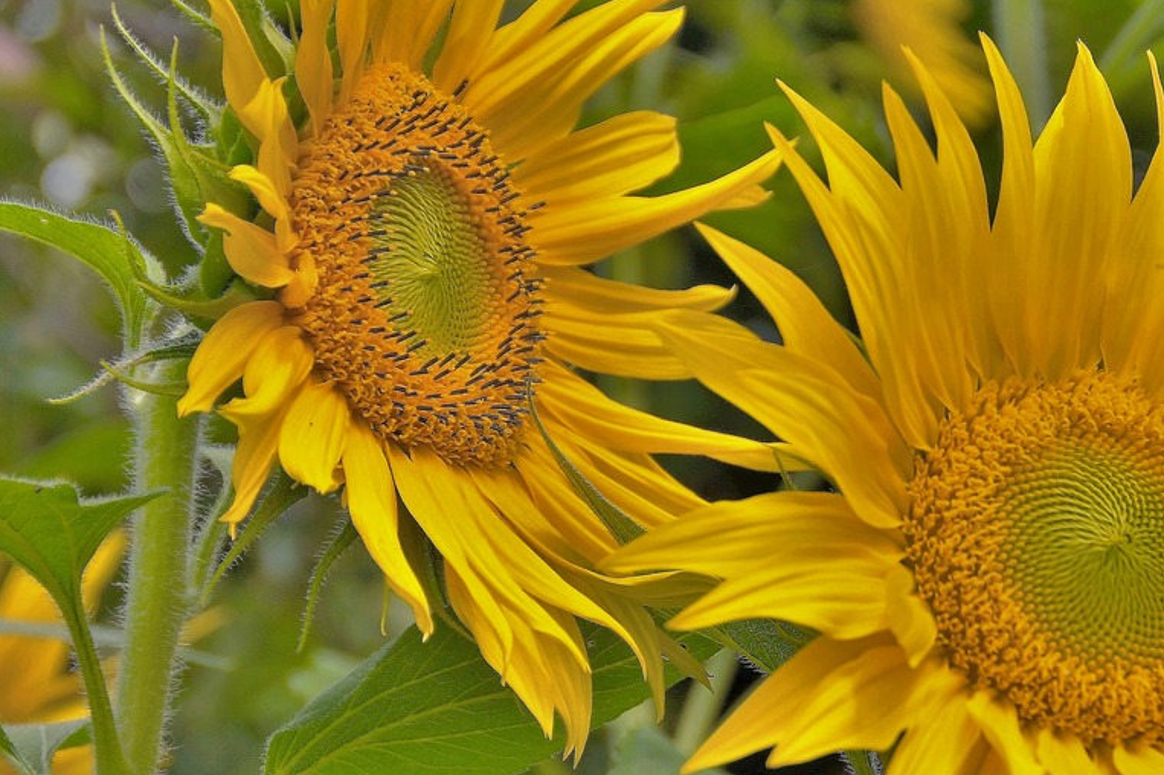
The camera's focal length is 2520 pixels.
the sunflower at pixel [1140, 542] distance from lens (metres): 0.475
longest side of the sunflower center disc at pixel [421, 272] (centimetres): 7.7
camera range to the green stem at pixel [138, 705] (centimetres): 47.6
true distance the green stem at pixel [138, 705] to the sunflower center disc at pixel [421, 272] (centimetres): 9.9
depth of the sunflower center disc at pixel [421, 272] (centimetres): 49.1
